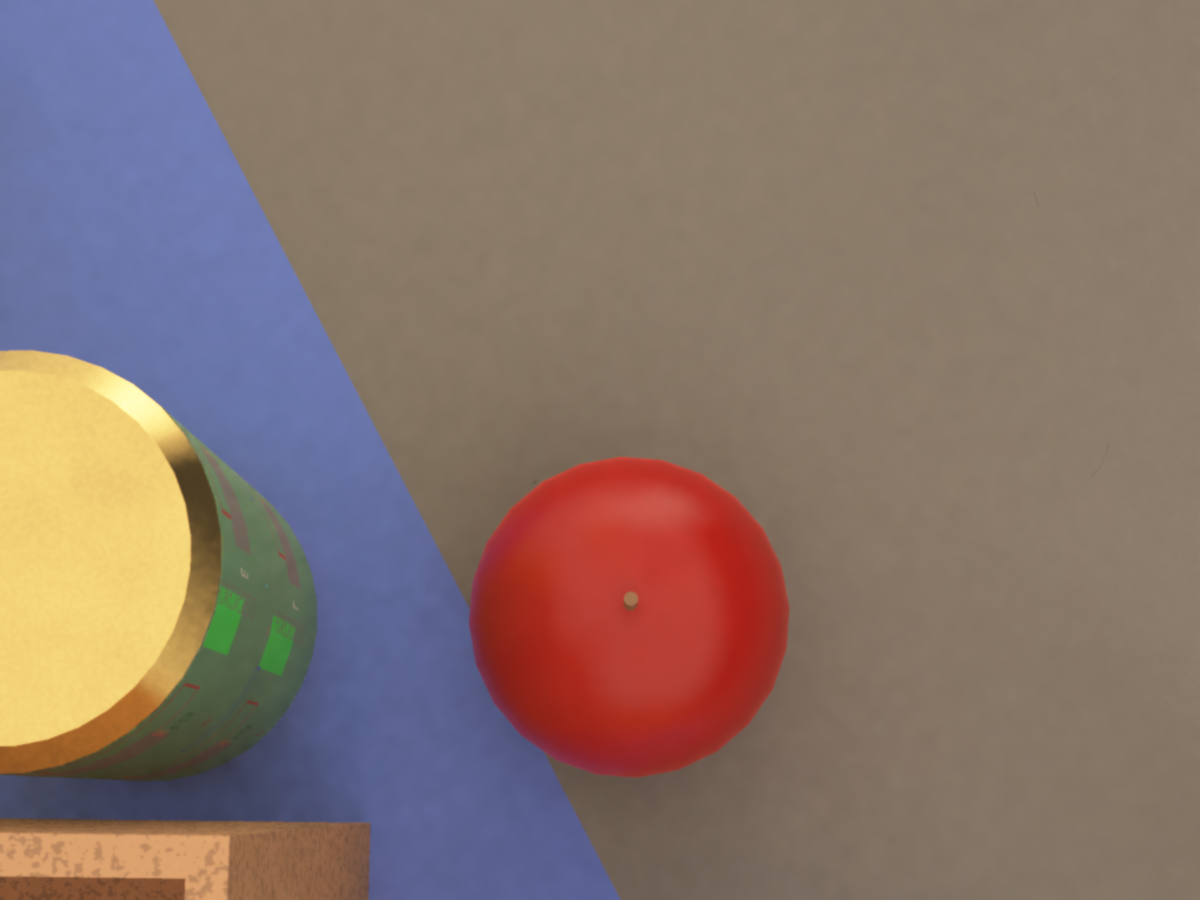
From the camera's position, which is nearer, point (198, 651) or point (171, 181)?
point (198, 651)

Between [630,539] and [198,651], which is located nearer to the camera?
[198,651]

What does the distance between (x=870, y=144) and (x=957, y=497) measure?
0.08 m

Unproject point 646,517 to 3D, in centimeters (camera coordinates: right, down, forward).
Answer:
(0.9, 1.2, 40.6)

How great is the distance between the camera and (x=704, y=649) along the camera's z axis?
1.317ft

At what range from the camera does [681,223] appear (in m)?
0.47

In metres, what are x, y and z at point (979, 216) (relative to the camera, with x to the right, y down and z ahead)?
(0.081, -0.050, 0.470)

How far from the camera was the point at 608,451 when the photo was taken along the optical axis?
0.46 metres

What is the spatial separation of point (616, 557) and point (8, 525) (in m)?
0.11

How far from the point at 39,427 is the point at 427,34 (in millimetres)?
170

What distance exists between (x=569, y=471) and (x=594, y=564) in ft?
0.09

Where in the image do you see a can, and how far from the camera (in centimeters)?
[134,586], 33.5 centimeters

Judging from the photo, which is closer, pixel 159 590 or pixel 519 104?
pixel 159 590

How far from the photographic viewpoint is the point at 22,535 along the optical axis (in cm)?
33.7

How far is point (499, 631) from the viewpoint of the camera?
0.41 m

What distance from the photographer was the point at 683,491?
413 mm

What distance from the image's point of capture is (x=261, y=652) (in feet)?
1.28

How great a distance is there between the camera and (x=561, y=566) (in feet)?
1.32
